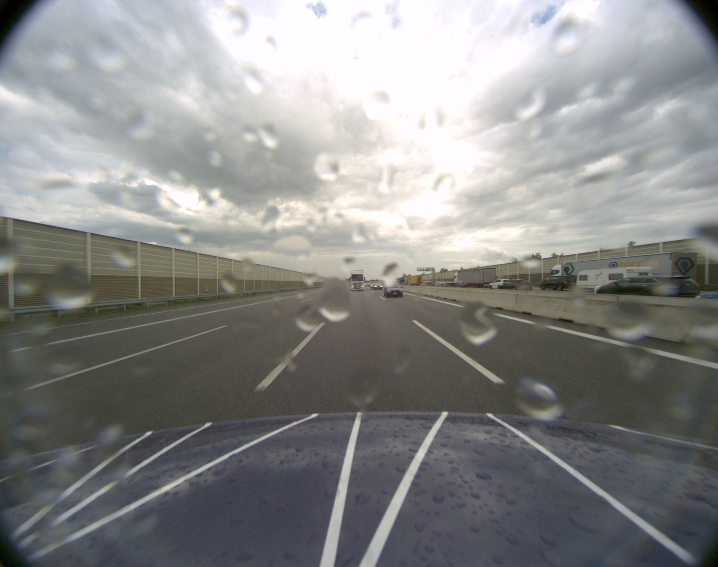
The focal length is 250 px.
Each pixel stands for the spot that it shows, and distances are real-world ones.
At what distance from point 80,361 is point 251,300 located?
22780mm

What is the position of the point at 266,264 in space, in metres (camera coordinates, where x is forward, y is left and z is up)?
(51.10, 19.07, 4.34)

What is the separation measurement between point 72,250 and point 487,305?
26741 millimetres

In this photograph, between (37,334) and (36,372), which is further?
(37,334)

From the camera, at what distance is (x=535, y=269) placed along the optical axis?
54287 millimetres

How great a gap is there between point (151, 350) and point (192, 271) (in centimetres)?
2628

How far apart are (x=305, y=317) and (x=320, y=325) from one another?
8.65 ft

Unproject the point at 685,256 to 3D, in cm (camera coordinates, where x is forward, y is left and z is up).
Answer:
(2589, -3336, 304)

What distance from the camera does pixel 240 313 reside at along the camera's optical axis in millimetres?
15220

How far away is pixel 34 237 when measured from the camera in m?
15.0

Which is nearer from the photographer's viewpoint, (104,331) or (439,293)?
(104,331)

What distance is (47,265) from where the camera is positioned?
15614mm

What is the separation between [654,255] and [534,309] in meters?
30.4

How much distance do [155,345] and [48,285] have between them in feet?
51.0

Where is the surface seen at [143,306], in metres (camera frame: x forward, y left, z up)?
(21.92, 18.83, -1.75)

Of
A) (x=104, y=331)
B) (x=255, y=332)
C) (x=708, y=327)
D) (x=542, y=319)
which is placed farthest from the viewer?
(x=104, y=331)

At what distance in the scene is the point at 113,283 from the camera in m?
19.6

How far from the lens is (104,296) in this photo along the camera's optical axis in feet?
62.0

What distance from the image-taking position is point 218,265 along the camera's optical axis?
111ft

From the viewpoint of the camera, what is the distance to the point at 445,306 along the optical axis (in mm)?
15195

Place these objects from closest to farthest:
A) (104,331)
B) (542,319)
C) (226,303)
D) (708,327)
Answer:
(708,327) → (542,319) → (104,331) → (226,303)

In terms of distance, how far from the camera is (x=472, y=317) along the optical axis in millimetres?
10489

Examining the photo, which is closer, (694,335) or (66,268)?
(694,335)
